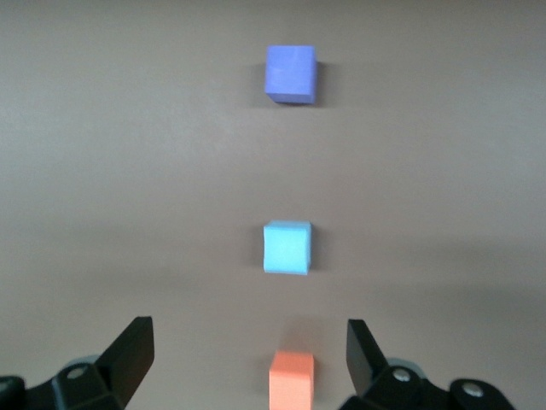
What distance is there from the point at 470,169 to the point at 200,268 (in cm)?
43.0

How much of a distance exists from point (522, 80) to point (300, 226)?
1.147 ft

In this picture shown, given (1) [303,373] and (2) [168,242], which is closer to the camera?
(1) [303,373]

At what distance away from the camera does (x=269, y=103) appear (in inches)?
19.34

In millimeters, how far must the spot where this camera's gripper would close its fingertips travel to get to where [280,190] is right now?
351

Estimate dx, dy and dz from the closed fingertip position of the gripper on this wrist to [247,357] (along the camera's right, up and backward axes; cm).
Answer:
(-3.5, -19.2, -38.4)

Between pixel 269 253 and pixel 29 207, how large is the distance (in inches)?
18.01

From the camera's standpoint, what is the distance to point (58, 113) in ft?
1.824

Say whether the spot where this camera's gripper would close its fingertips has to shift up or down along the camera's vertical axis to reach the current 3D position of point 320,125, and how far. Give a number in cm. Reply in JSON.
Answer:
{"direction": "up", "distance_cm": 17.8}

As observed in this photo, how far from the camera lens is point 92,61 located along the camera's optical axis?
53.4 centimetres

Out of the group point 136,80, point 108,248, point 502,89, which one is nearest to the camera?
point 502,89

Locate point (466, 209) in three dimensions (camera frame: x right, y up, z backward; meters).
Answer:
(0.268, -0.005, -0.459)

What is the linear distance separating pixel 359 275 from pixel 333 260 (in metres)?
0.044

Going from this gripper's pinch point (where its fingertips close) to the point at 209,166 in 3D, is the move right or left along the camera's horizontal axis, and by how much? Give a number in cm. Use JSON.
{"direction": "left", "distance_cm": 9.3}

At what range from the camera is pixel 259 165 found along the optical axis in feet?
1.657

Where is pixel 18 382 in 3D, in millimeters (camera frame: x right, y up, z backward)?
(-90, -62, -115)

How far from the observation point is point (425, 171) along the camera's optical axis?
1.519 feet

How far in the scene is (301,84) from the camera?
427 millimetres

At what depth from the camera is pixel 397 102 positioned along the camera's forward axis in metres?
0.459

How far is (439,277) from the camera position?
0.477 metres

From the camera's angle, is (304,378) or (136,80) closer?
(304,378)

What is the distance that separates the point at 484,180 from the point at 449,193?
0.048 metres

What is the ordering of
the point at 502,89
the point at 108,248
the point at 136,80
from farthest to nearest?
1. the point at 108,248
2. the point at 136,80
3. the point at 502,89

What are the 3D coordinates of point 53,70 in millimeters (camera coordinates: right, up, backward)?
(-372, 228, -548)

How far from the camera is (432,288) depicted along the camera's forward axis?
480 millimetres

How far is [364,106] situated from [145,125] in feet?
1.123

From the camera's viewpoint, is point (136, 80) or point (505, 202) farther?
point (136, 80)
